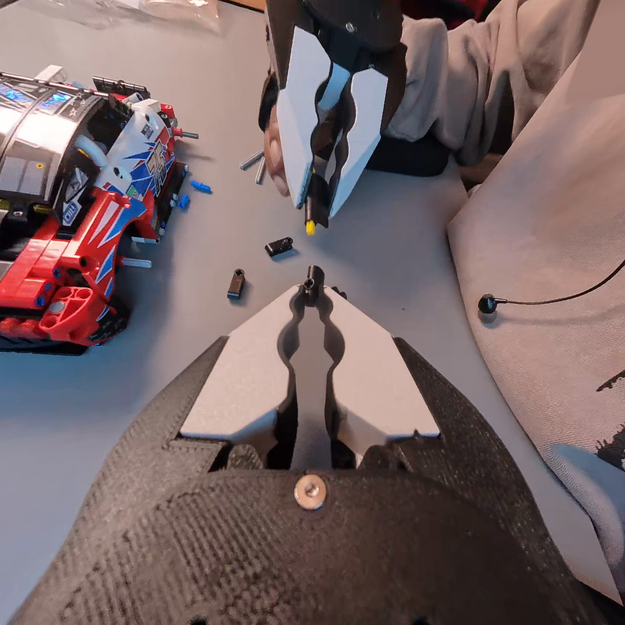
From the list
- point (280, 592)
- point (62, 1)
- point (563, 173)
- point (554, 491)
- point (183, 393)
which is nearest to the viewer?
point (280, 592)

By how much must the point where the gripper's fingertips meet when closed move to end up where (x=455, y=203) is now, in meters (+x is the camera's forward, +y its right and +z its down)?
(0.149, 0.165, -0.110)

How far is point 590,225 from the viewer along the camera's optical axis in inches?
6.67

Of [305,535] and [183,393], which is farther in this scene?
[183,393]

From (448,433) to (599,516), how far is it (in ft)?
0.612

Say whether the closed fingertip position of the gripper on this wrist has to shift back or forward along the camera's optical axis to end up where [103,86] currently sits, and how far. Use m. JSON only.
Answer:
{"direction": "forward", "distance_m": 0.077}

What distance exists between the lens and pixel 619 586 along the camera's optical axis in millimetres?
150

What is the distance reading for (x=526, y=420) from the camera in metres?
0.172

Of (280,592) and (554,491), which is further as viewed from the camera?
(554,491)

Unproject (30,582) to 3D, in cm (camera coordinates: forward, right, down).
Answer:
(10.6, -11.4, 10.9)

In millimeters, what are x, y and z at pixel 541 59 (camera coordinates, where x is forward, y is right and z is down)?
(259, 226, -250)

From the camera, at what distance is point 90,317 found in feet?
0.430

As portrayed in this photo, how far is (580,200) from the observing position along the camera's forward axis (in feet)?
0.586

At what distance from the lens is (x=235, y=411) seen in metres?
0.069

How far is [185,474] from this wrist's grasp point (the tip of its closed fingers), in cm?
11.1

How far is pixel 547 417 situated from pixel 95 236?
0.918 feet

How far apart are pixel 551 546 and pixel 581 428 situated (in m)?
0.150

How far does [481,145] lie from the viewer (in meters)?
0.330

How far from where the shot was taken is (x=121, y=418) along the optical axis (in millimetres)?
140

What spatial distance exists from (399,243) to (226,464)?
238 mm

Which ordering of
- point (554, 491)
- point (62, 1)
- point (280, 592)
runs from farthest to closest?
point (62, 1) → point (554, 491) → point (280, 592)

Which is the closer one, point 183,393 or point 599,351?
point 183,393

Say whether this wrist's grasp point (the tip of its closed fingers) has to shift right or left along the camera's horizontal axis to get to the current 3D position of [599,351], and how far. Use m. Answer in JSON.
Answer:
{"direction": "right", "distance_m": 0.164}

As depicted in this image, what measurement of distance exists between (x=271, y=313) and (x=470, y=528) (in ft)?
0.281

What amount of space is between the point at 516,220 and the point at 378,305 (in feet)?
0.431

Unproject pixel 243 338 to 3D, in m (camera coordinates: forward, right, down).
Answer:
(0.095, -0.025, 0.009)

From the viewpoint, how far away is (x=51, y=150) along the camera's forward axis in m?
0.132
